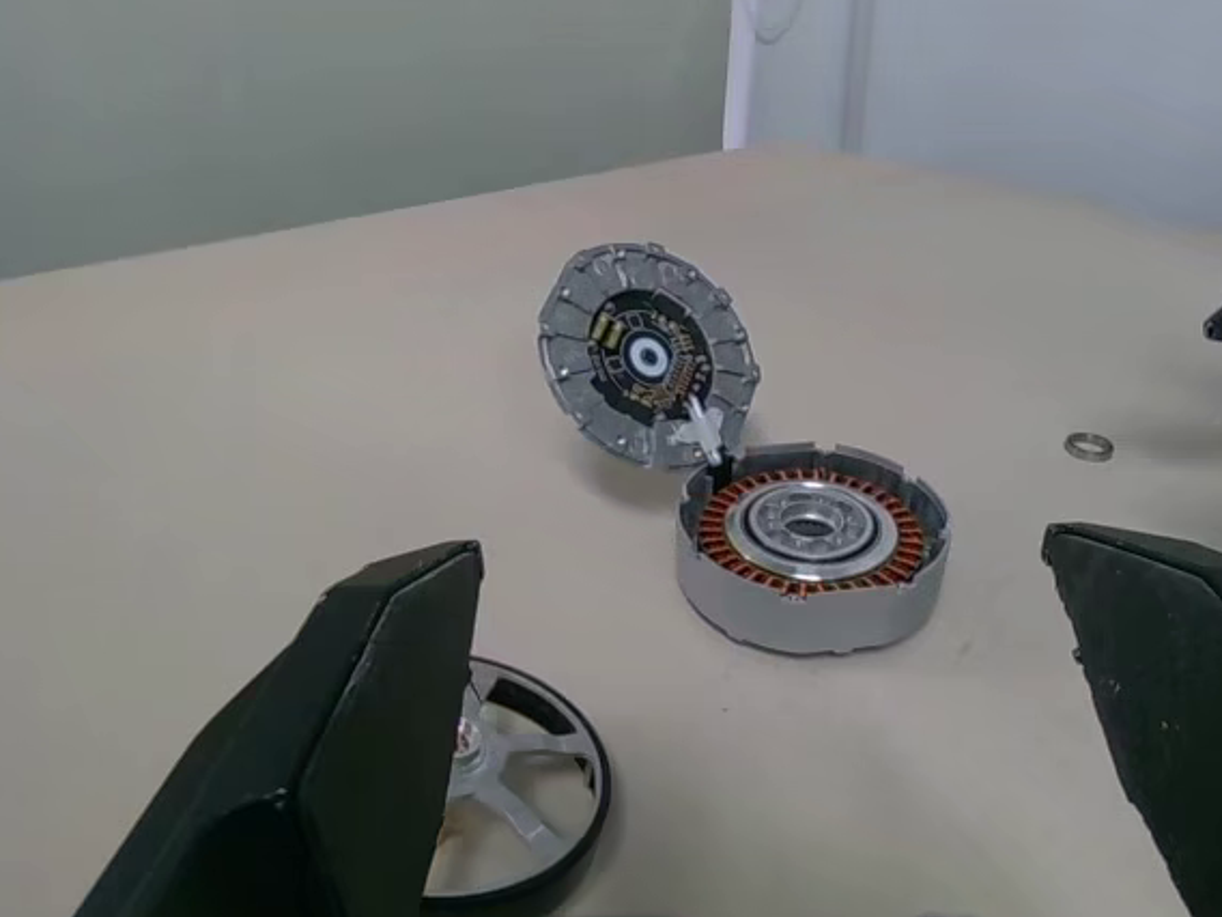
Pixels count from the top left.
What's the grasp width for the lid at (652, 371)? Tell me briefly. Answer: The width of the lid at (652, 371) is 79 mm.
